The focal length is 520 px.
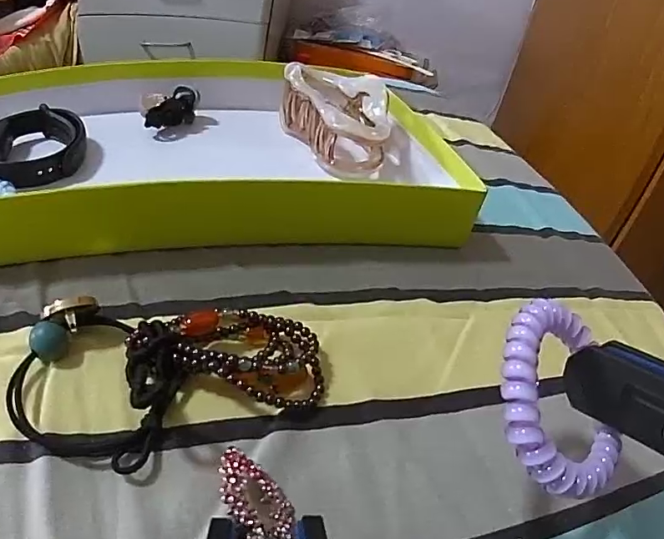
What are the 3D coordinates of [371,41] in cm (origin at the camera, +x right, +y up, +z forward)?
(11.6, 60.6, 125.8)

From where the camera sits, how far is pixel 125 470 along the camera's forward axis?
0.397ft

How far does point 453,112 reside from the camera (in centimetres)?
42.1

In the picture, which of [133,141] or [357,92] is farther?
[357,92]

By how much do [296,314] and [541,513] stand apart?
0.364 ft

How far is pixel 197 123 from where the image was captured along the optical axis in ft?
0.958

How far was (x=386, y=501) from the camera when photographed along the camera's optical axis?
0.448 feet

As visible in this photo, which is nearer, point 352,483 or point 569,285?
point 352,483

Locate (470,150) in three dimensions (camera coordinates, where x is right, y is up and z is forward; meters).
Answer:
(0.100, 0.089, 0.358)

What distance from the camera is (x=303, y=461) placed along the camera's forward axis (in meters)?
0.140

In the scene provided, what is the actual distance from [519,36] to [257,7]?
0.804 metres

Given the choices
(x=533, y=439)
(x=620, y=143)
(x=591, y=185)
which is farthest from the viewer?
(x=591, y=185)

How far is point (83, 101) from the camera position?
0.279m

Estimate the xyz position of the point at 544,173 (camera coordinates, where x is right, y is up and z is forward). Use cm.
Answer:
(45.3, 22.5, 103.4)

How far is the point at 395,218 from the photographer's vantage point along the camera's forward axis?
0.224 meters

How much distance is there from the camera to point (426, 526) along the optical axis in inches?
5.24

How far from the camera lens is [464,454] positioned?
15.6cm

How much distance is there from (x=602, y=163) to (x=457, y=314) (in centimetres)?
74.6

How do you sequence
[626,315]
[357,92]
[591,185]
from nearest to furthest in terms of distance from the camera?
[626,315], [357,92], [591,185]

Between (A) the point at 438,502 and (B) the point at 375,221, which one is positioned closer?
(A) the point at 438,502

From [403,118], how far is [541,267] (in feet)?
0.380

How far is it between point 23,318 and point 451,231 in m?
0.186

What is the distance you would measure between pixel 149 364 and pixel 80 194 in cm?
7.0
